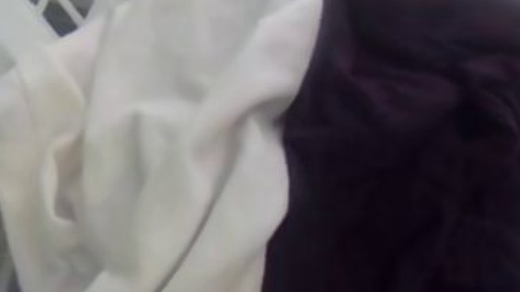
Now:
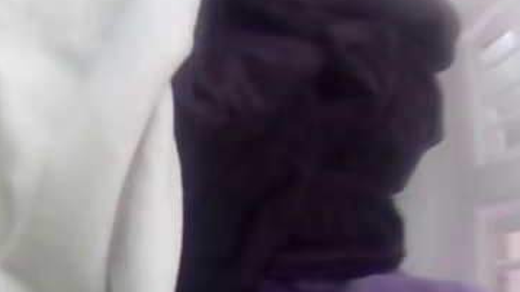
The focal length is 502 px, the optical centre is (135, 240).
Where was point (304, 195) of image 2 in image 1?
[445, 239]
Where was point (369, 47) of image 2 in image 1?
[507, 86]
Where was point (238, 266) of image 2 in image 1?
out of view
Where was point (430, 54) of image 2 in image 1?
out of view
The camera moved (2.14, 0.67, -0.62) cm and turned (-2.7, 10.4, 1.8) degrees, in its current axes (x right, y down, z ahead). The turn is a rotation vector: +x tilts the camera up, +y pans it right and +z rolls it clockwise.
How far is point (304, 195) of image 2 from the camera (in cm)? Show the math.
In image 1: (445, 239)
Lens distortion: too large to triangulate
Depth by eye ≈ 20.4 cm
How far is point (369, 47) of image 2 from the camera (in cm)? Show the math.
In image 1: (507, 86)
Lens distortion: too large to triangulate
Depth by eye ≈ 19.2 cm
